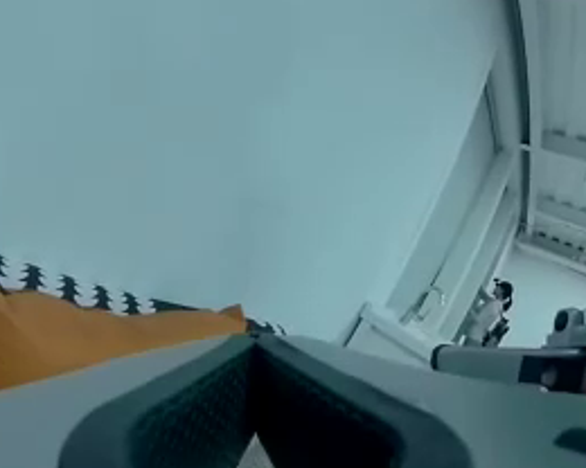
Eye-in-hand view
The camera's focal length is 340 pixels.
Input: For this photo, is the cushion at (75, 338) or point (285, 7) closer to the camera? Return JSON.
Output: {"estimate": "cushion at (75, 338)"}
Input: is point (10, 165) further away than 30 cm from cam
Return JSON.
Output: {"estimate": true}
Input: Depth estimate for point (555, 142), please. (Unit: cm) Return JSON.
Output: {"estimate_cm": 281.6}
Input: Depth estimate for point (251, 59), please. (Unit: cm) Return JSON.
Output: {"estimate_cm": 64.3}
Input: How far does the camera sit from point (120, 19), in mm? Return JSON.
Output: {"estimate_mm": 433}
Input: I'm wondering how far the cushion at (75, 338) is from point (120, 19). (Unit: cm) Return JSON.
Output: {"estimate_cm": 48.4}
